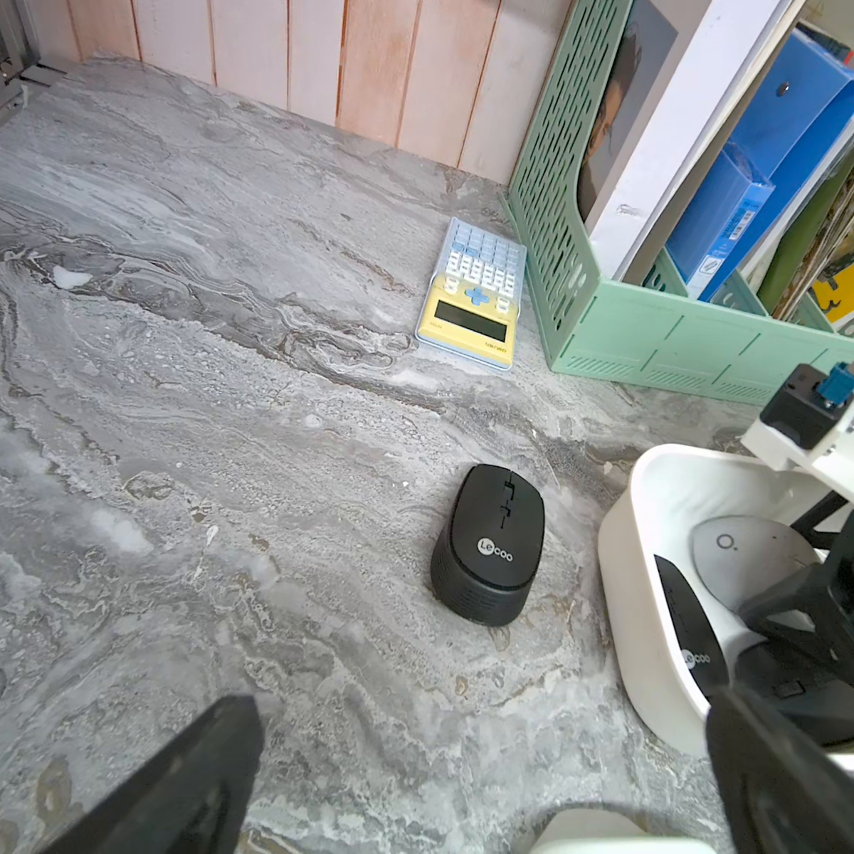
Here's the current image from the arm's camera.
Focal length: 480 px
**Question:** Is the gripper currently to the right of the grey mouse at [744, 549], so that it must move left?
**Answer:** no

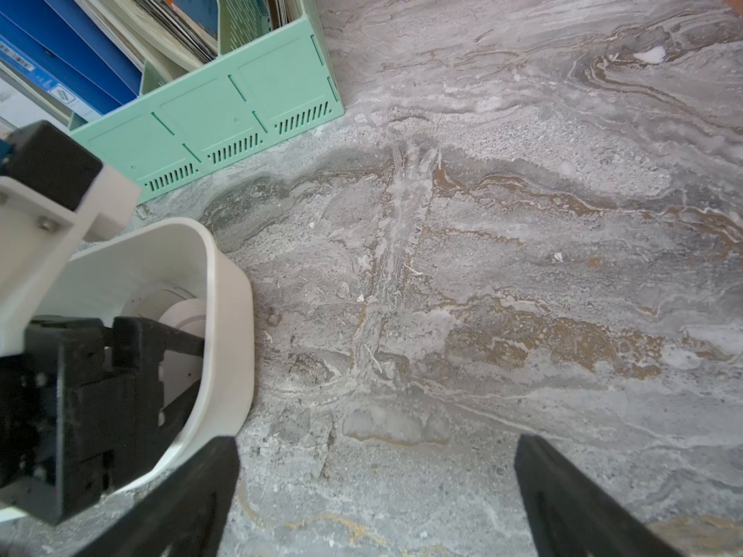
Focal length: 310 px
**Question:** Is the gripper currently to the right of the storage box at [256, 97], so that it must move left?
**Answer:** yes

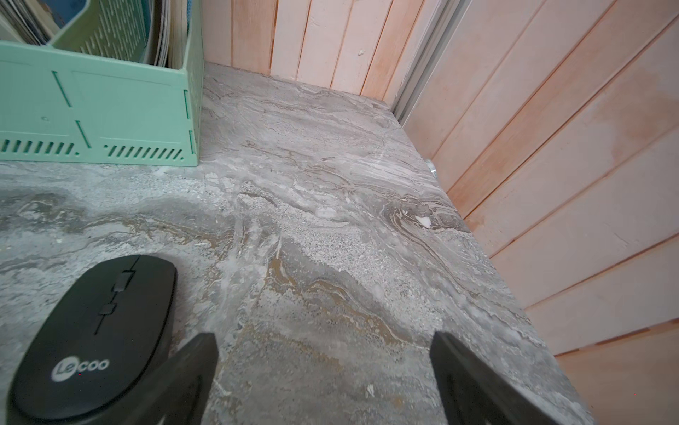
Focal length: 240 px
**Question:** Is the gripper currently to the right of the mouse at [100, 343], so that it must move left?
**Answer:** yes

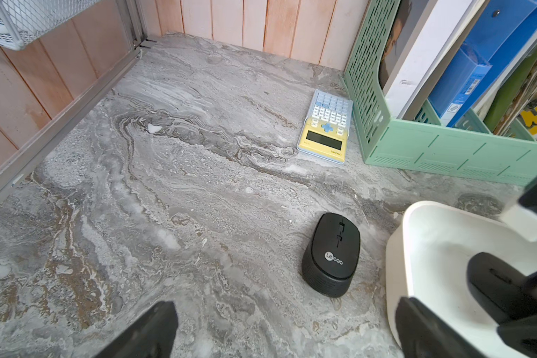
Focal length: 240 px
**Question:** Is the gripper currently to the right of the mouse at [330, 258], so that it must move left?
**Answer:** no

